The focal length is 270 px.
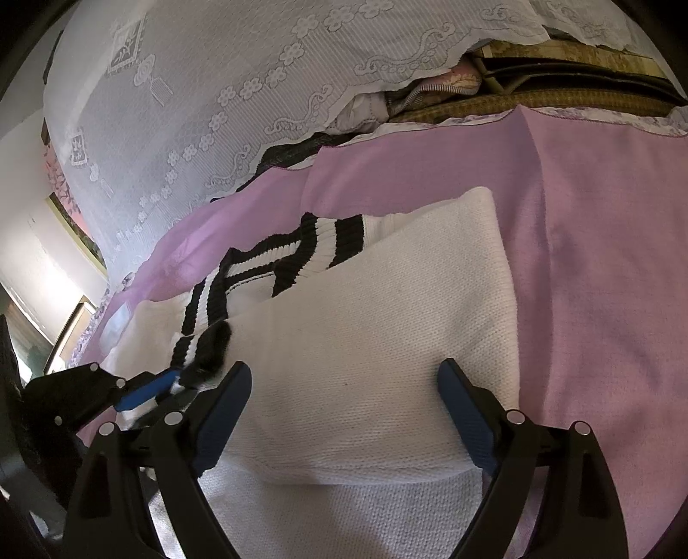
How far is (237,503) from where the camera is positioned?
9.6 centimetres

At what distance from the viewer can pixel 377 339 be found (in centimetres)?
13.2

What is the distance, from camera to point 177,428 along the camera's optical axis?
0.06 m

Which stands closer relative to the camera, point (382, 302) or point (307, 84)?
point (382, 302)

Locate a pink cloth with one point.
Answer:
(602, 257)

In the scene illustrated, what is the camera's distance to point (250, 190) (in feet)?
1.25

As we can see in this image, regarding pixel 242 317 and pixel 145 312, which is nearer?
pixel 242 317

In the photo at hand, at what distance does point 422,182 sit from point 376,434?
183 mm

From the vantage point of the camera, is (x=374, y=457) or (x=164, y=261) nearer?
(x=374, y=457)

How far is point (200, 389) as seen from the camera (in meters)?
0.15

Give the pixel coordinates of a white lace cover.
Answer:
(214,86)

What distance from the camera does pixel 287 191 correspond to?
0.33 meters

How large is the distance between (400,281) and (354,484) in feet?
0.35

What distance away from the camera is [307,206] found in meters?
0.27

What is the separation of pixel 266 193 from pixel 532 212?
34.5 cm

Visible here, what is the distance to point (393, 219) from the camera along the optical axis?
7.20 inches

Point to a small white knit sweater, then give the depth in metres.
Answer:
(370,344), 0.132 metres

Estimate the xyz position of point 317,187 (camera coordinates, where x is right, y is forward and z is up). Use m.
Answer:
(-0.031, 0.271, 0.113)

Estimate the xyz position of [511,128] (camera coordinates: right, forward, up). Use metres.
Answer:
(0.141, 0.163, 0.141)

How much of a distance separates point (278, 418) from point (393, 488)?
0.231 feet
